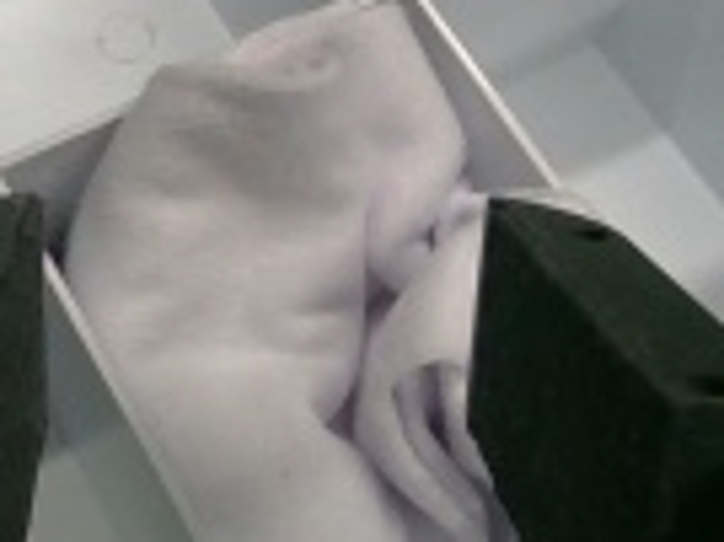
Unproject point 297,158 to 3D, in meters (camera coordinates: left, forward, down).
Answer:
(0.011, 0.191, -0.018)

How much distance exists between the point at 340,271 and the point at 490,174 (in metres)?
0.033

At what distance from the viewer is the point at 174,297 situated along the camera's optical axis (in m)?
0.187

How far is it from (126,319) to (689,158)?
0.152m

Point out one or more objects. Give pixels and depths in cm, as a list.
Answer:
- crumpled white cloth [276, 249]: 19.2 cm

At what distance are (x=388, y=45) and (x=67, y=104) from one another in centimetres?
8.6

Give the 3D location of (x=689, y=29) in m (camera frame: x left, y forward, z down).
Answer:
(-0.069, 0.267, -0.053)

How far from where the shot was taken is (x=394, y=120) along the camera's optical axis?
19.9 centimetres

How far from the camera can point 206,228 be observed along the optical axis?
0.621 ft

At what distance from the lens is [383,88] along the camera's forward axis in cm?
19.9

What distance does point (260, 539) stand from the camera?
0.607 ft

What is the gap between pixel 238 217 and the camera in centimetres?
19.1

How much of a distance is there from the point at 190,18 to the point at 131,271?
0.100 m

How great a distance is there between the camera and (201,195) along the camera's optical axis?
18.9cm

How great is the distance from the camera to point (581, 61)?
285 millimetres
